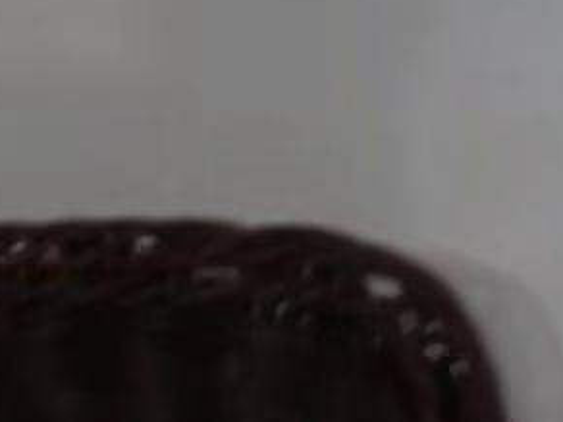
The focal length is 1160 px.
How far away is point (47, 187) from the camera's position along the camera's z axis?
336mm

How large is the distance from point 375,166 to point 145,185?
0.218 feet

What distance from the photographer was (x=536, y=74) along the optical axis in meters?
0.35

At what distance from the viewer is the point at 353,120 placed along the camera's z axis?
34.3cm

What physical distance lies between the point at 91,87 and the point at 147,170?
0.106ft

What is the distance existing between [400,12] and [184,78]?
69 millimetres

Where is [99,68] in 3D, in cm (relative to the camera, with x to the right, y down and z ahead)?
(-5.5, -4.3, 35.0)

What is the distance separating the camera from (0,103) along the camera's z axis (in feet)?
1.14

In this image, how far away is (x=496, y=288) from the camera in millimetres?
325

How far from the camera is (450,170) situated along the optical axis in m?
0.34

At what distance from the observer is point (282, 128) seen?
1.123 feet

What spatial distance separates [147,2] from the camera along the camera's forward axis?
0.36 metres

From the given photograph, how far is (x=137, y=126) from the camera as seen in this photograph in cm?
34.4

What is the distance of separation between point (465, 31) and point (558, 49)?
0.03 metres

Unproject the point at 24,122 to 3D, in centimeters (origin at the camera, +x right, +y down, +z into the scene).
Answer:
(-7.7, -2.7, 34.4)

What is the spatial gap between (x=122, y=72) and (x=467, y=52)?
0.10m

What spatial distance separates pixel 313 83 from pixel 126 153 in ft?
0.19

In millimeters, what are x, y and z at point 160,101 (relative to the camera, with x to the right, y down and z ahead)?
(-36, -33, 347)
